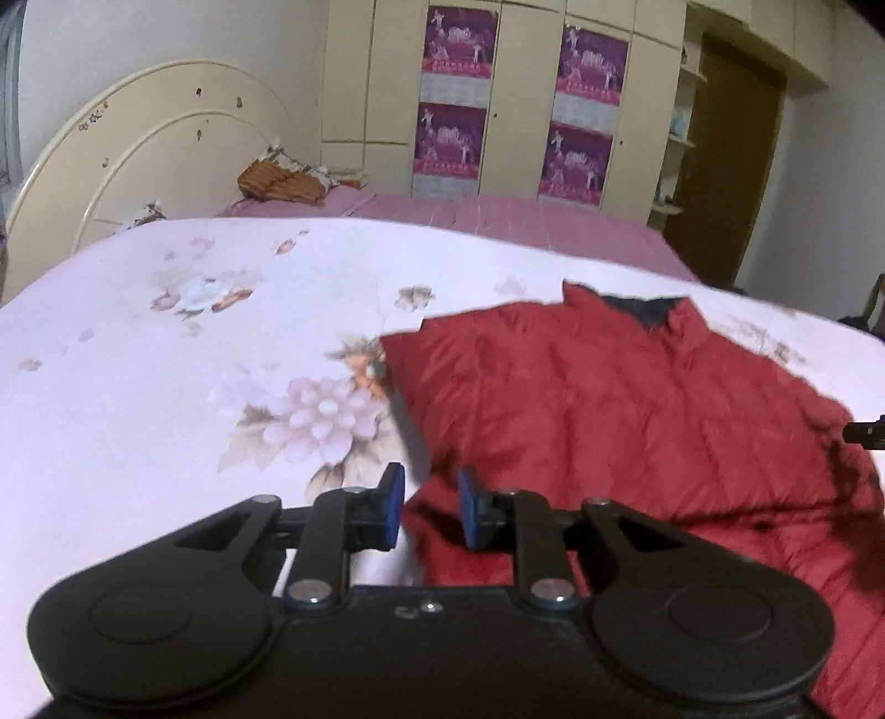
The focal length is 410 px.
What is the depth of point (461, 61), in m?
1.809
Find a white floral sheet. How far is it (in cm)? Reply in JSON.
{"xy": [188, 368], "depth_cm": 29.2}
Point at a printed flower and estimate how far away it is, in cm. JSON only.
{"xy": [324, 413], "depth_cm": 27.3}
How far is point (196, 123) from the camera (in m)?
1.038
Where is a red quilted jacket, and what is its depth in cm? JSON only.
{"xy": [668, 390], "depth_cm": 30.3}
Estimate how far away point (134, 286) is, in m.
0.384
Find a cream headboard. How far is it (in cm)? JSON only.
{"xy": [173, 133], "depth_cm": 94.8}
